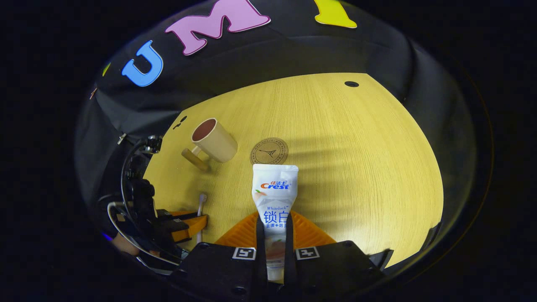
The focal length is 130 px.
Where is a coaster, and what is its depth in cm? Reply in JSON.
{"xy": [269, 151], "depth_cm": 30.5}
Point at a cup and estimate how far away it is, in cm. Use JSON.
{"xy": [213, 140], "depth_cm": 27.4}
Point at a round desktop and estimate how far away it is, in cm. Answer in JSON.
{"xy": [357, 167], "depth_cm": 21.5}
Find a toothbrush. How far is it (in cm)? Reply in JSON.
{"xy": [201, 205], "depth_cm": 26.9}
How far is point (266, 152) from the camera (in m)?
0.306
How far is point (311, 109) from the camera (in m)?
0.346
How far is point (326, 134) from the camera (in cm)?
28.1
